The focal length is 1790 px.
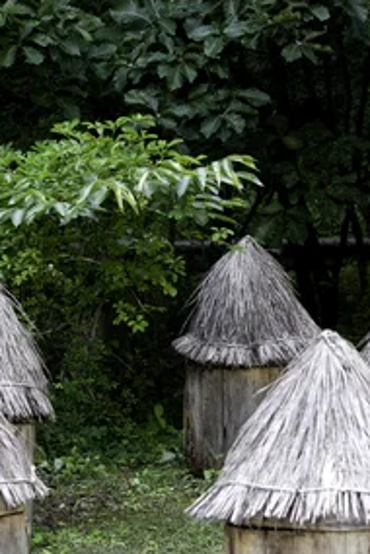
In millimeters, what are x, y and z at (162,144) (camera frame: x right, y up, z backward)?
(-131, 773, -10488)

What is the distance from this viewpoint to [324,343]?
22.5ft

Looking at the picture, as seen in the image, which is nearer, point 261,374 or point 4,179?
point 4,179

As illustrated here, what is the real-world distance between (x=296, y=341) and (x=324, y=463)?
574 centimetres

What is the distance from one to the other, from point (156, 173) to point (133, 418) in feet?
15.0

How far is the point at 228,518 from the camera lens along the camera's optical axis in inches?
256

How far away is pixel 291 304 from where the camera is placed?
12.3m

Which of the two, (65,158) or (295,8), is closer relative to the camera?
(65,158)

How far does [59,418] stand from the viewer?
44.1ft

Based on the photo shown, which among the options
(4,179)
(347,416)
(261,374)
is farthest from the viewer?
(261,374)

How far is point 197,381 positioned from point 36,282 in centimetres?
213

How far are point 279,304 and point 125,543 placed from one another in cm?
252

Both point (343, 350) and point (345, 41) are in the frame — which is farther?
point (345, 41)

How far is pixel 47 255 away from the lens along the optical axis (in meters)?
10.8

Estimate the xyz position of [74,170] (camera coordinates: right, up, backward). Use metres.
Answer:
(-0.63, 0.61, -10.28)

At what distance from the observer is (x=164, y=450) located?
13.3 m

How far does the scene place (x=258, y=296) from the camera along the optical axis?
12.3m

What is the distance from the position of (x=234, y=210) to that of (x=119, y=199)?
5.95 metres

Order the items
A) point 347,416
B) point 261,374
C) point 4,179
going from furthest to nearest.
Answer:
point 261,374, point 4,179, point 347,416

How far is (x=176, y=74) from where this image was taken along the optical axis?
499 inches

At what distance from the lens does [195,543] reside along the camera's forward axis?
10466 mm

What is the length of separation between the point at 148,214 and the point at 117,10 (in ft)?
8.65

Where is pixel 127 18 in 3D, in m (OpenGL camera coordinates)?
(-0.41, 1.86, -12.93)
